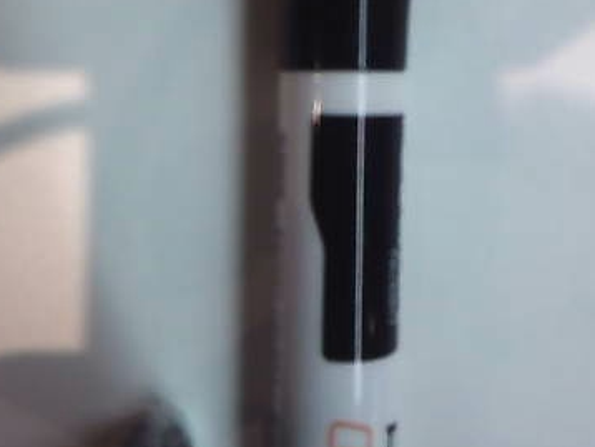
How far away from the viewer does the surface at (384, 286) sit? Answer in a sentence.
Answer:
It's 3.5 inches away.
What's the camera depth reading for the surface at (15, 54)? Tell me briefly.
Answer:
Somewhere near 3.5 inches.
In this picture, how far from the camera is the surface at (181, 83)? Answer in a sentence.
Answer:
The camera is 3.6 inches from the surface at (181, 83).
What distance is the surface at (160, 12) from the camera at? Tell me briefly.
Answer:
Around 3.5 inches.
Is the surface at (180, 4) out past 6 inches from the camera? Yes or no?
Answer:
No.
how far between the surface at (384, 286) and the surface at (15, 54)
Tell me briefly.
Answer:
Somewhere around 2.1 inches.
